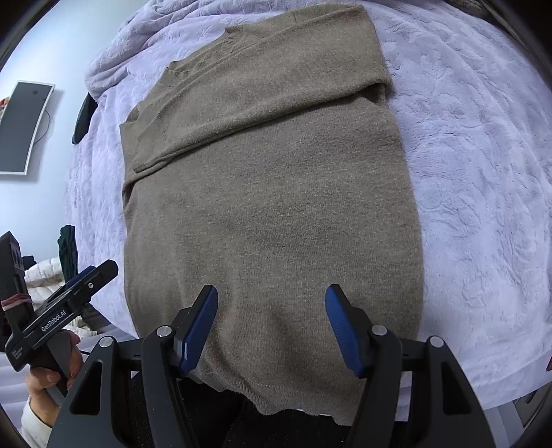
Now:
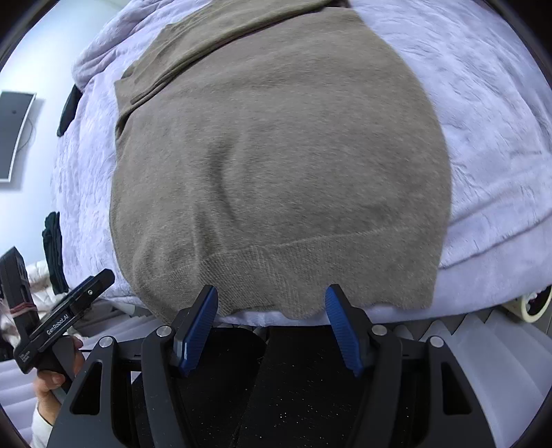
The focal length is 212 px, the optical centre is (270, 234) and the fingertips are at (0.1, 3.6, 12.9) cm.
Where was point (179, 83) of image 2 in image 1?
[183, 167]
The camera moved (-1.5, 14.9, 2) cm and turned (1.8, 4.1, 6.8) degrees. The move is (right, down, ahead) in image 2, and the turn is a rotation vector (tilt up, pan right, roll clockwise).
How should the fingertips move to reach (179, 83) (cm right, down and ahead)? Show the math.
Same point in image 1: (183, 167)
Lens distortion: too large to triangulate
Depth by eye ≈ 19.9 cm
Right of the camera ≈ -11.5 cm
Down from the camera ≈ -19.2 cm
From the fingertips = (right, down, depth) − fingertips = (-11.5, -19.2, 19.9) − (0.1, 3.6, 12.9) = (-11.6, -22.8, 7.0) cm
Is that point where the fingertips would close? no
